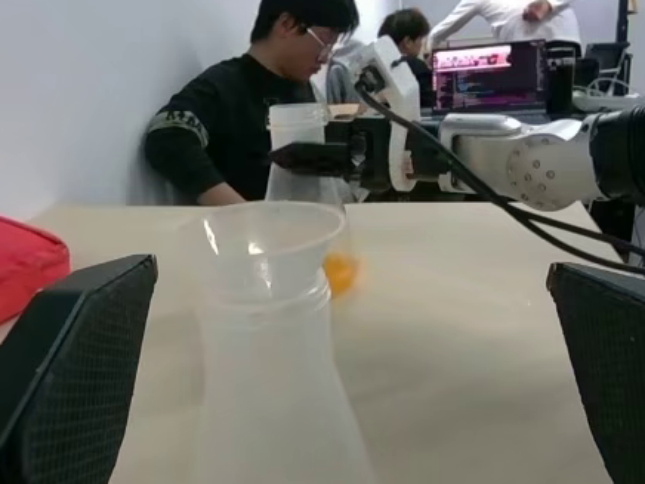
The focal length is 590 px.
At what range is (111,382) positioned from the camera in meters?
0.079

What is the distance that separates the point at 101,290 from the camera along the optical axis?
0.254 feet

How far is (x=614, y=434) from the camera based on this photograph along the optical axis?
8.2cm

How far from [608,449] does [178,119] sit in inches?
42.97

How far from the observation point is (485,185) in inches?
16.00

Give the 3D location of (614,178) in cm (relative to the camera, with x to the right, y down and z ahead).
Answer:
(18.0, -3.9, 35.9)

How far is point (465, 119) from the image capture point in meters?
0.420

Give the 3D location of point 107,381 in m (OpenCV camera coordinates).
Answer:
(-0.029, 0.019, 0.077)

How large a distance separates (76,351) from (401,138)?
37.4cm

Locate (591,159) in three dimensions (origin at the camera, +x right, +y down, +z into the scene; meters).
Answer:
(0.168, -0.052, 0.366)

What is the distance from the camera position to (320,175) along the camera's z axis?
0.455 m

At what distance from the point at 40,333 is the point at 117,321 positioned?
0.014 metres

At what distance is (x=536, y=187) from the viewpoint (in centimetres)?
39.5

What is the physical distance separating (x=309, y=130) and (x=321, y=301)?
1.044ft

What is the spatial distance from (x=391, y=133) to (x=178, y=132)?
73.7cm

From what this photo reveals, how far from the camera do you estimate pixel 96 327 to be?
0.242ft

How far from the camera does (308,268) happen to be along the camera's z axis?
0.158 m
